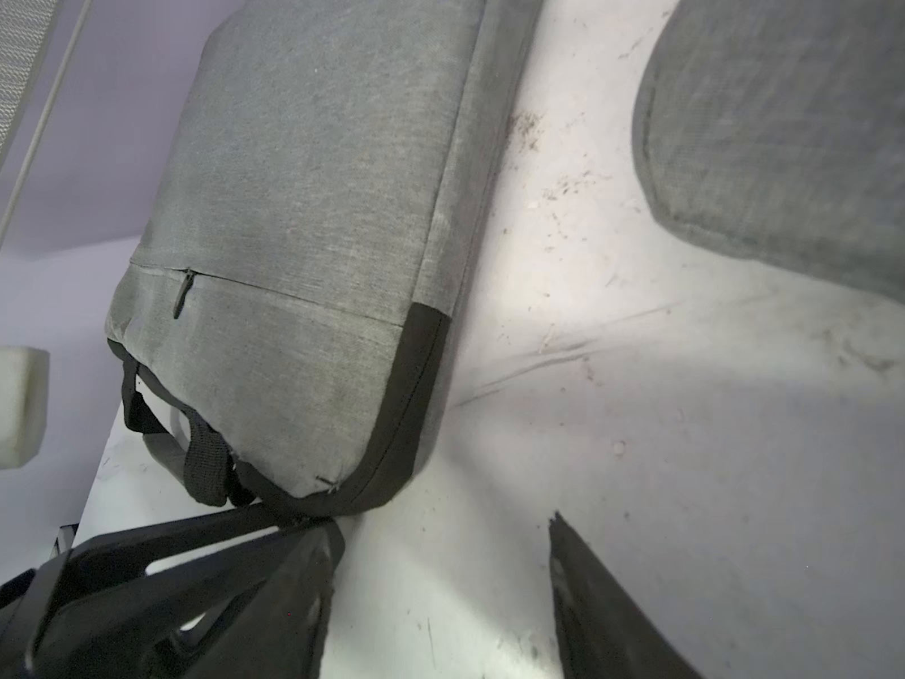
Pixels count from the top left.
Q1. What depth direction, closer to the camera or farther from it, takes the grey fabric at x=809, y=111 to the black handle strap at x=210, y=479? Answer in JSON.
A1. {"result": "farther"}

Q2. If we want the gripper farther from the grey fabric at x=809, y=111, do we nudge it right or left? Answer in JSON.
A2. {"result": "left"}

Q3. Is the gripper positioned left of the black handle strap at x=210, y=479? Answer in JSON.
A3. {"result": false}

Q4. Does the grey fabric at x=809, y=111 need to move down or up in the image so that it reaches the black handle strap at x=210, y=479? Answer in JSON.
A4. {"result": "down"}

